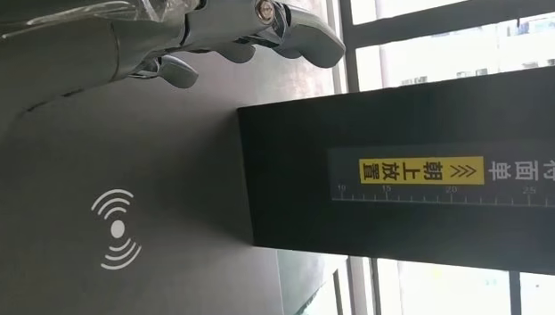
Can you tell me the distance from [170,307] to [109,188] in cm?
11.0

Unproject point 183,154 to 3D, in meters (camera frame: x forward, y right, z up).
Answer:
(0.312, -0.078, 0.002)

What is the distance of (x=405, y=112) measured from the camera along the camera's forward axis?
0.305 m

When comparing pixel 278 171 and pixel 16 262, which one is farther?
pixel 278 171

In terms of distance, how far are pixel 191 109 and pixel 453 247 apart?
0.235 metres

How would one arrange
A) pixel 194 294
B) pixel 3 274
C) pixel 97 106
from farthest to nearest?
pixel 194 294
pixel 97 106
pixel 3 274

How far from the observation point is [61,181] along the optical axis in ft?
0.680

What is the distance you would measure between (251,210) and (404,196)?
153 mm

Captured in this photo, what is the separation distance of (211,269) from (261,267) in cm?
9.2

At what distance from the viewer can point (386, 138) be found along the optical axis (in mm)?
315

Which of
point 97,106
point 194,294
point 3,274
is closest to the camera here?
point 3,274

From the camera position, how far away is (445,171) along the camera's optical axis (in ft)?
0.973

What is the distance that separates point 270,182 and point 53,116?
8.42 inches

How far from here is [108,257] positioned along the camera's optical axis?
23.5cm

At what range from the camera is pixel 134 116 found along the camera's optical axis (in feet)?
0.866

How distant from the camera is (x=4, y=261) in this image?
0.575 feet

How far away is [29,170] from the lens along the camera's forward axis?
0.623ft

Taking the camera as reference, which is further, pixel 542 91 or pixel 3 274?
pixel 542 91

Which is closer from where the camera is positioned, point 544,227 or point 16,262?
point 16,262

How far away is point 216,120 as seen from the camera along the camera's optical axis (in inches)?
14.07

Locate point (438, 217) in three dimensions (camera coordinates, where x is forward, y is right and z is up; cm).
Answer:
(30.4, 12.2, -4.5)

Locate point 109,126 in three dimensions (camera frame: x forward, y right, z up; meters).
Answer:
(0.242, -0.110, 0.020)

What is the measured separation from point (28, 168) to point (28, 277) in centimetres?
5.6
